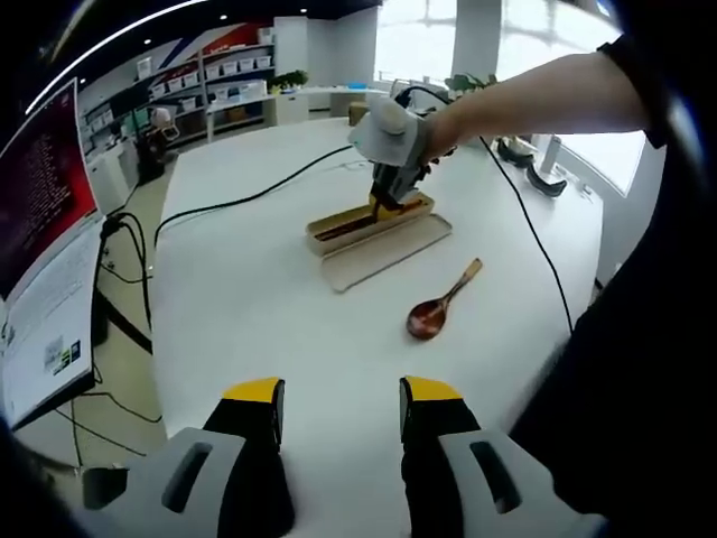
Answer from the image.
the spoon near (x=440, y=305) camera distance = 26.3 cm
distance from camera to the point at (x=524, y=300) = 28.5 cm
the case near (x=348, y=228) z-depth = 35.7 cm
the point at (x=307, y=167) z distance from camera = 48.2 cm
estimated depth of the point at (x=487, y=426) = 17.5 cm
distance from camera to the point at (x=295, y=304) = 27.3 cm
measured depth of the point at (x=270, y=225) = 37.2 cm
